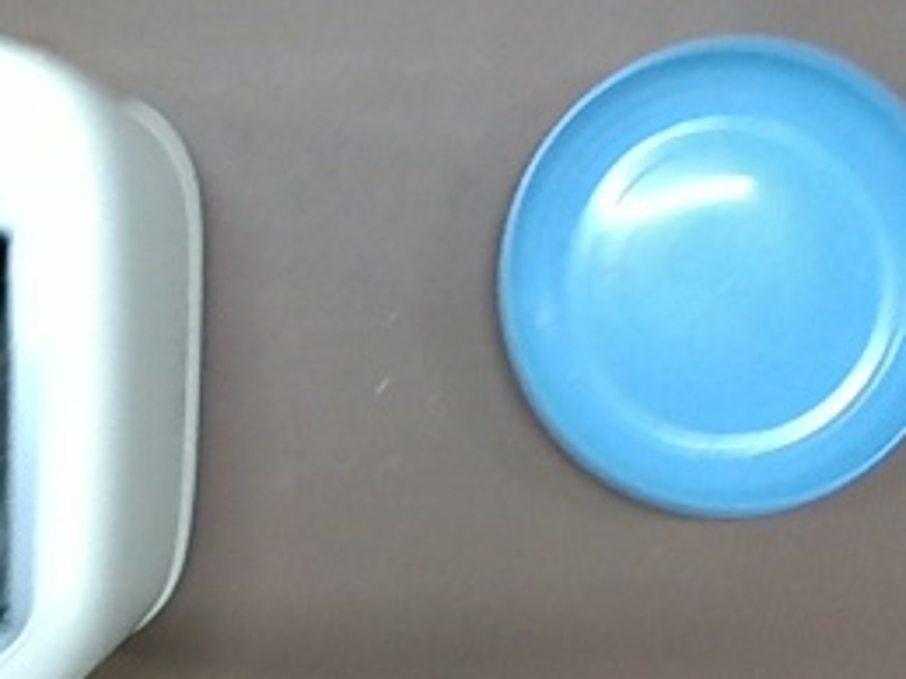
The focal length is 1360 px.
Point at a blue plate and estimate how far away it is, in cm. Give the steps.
Position in the image: (732, 285)
Opposite edges: (732, 40), (732, 516)
Span in the image = 516 − 40 = 476 px
Actual span ≈ 20.1 cm
Distance from the camera = focal length × actual span ÷ span in the image = 1360 × 20.1 ÷ 476 = 57.4 cm
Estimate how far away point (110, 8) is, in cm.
56.6
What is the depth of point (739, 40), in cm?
56.0
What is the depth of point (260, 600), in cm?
59.6
